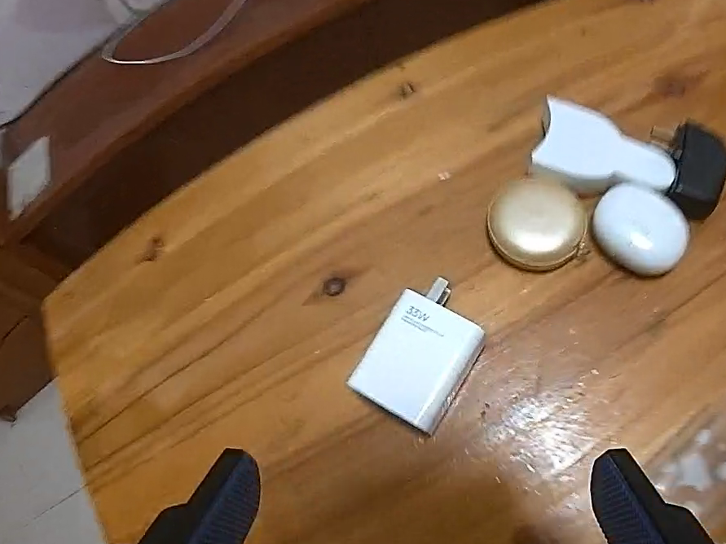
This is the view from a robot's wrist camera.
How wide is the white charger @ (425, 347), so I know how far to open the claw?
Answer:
4.6 centimetres
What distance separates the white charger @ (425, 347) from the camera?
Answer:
23.3 centimetres
